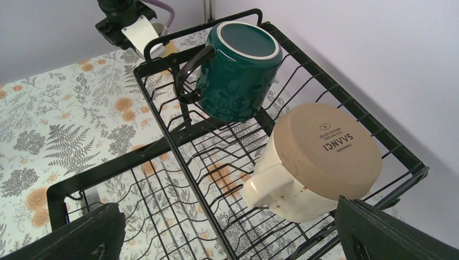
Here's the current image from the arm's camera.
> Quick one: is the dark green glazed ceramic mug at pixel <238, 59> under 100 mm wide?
yes
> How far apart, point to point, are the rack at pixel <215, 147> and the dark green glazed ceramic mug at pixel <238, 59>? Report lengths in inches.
I get 11.7 in.
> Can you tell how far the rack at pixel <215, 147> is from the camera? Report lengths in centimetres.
The camera is 50.0 cm from the rack at pixel <215, 147>.
